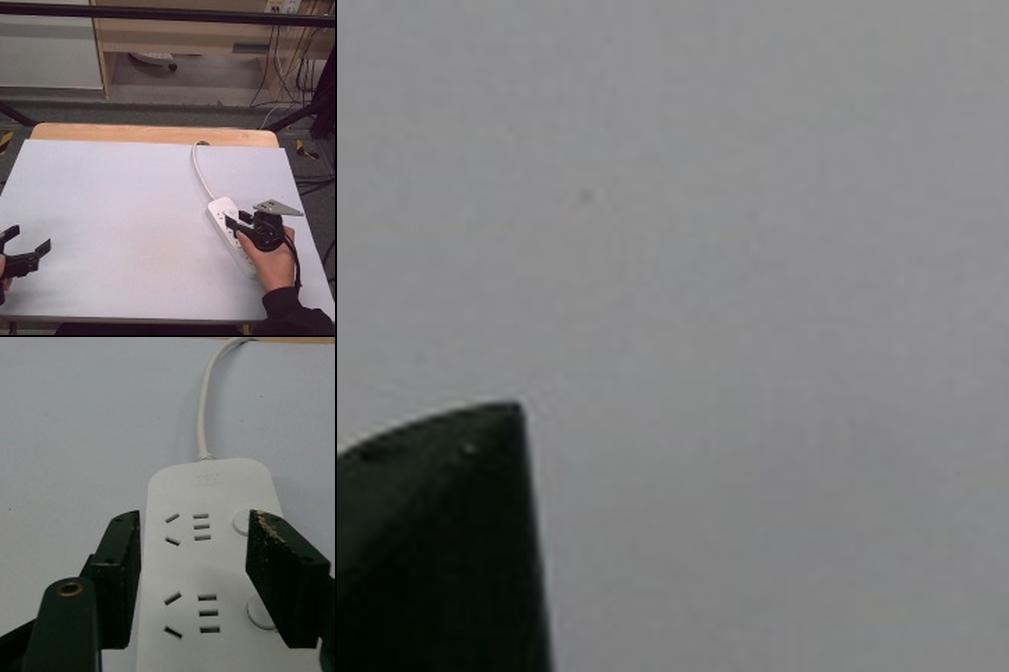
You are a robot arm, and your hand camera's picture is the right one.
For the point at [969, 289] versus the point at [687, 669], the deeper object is the point at [969, 289].
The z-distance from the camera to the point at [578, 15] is 31.8 centimetres.
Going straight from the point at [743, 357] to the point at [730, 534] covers 3.9 centimetres.
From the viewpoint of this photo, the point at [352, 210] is 26.8 centimetres away.
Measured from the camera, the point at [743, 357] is 23.4 centimetres away.
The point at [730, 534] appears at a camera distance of 20.6 centimetres.
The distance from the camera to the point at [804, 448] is 21.8 centimetres.
